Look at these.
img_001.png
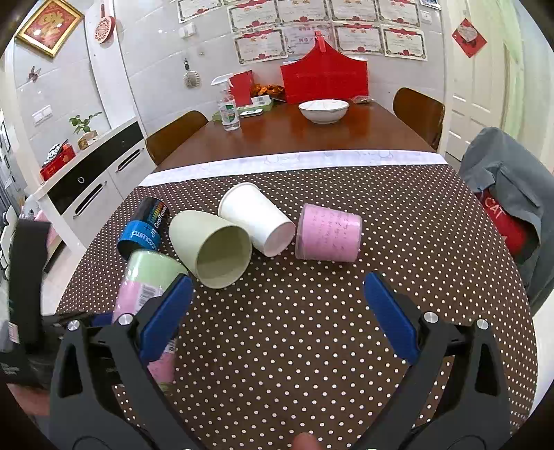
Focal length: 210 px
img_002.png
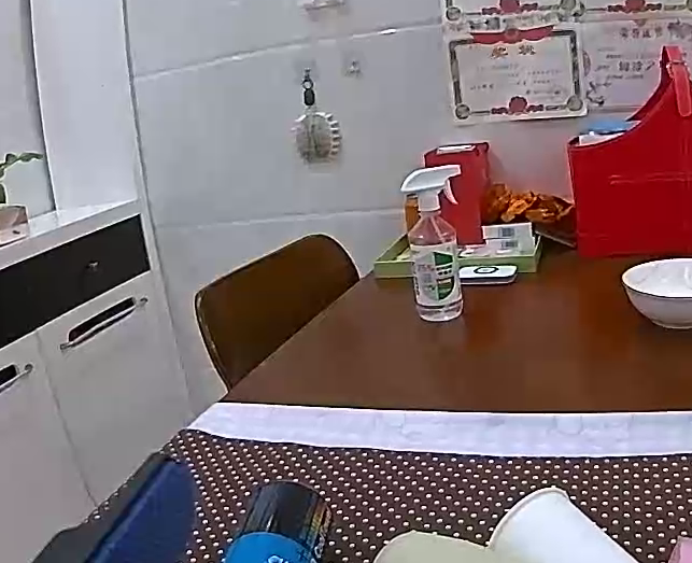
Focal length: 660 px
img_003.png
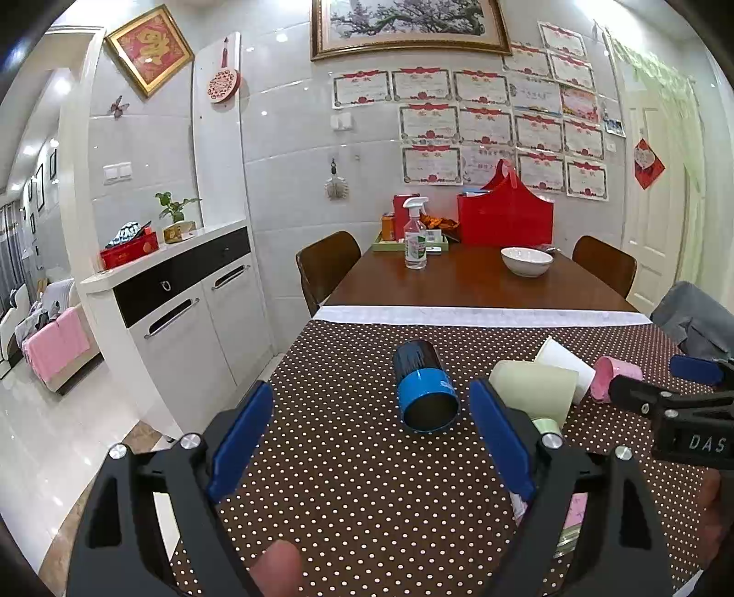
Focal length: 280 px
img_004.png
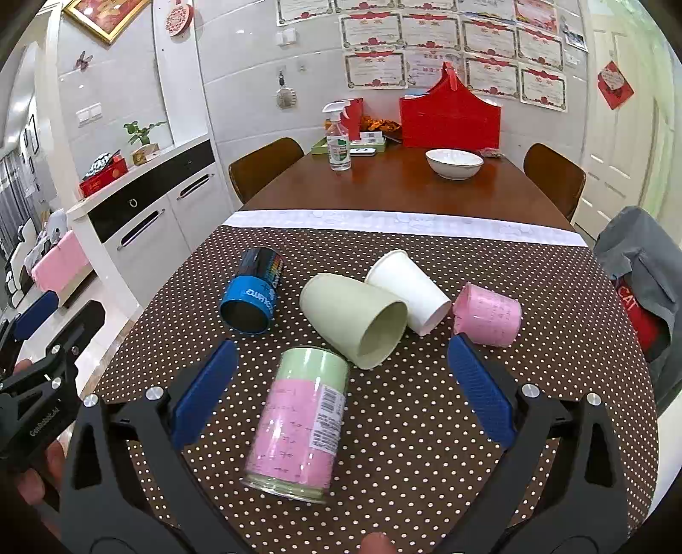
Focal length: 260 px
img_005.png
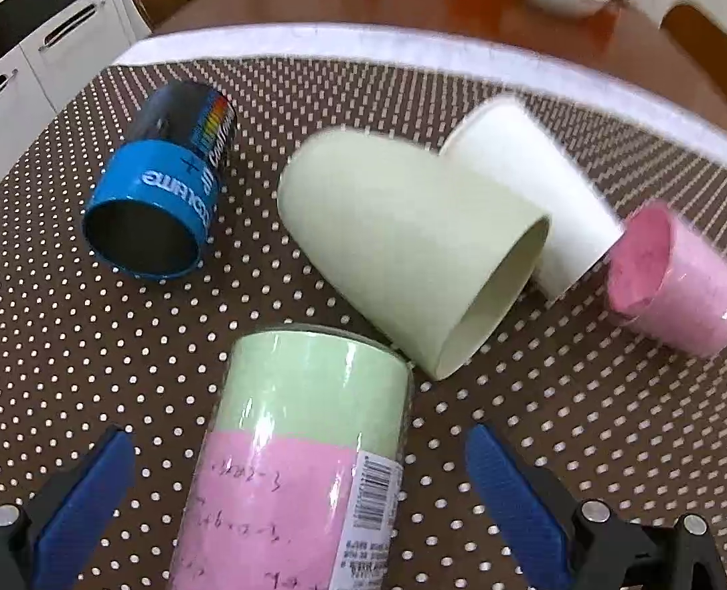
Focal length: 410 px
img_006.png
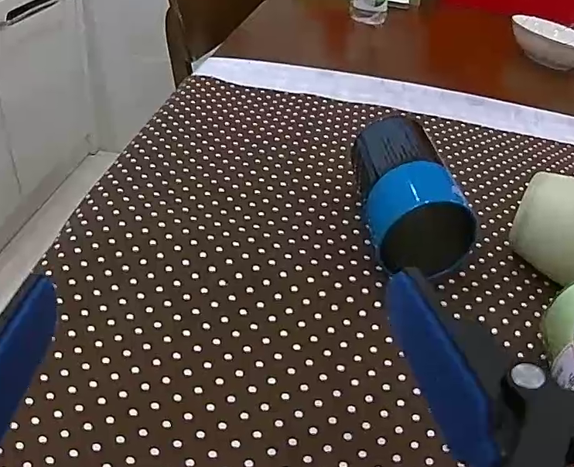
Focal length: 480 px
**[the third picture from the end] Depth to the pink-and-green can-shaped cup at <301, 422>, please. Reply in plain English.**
Along the camera's viewing axis, the pink-and-green can-shaped cup at <301, 422> is 16.9 cm out.

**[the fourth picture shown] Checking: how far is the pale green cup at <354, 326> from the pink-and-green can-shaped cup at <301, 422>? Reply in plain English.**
Measured point to point, the pale green cup at <354, 326> and the pink-and-green can-shaped cup at <301, 422> are 9.9 cm apart.

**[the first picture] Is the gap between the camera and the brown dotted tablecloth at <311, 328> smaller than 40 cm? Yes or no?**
yes

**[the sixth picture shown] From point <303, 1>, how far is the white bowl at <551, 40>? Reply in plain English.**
The distance separating point <303, 1> and the white bowl at <551, 40> is roughly 49.1 cm.

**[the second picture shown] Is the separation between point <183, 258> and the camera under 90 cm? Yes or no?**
no

